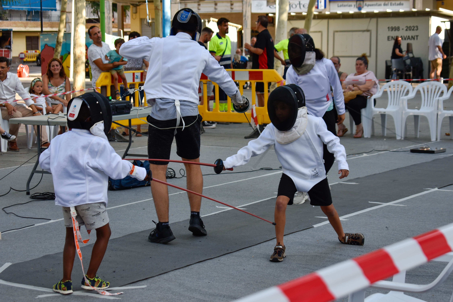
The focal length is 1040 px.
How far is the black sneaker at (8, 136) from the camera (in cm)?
1626.6
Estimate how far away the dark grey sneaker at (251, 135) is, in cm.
2039.1
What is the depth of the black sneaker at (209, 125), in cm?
2359.4
